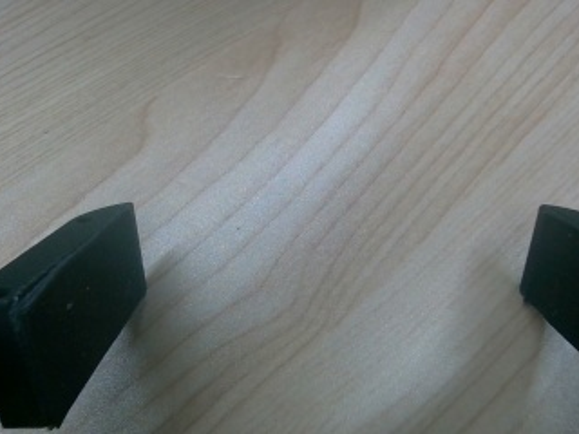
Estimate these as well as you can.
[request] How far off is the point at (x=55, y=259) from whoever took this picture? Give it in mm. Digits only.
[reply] 67
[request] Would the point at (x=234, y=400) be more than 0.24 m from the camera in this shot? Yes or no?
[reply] No
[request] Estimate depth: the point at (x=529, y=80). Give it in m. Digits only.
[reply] 0.16
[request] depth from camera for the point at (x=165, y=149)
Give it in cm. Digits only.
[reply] 15
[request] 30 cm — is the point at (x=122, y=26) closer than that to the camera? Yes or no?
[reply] Yes
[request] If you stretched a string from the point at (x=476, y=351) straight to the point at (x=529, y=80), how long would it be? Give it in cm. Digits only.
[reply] 12
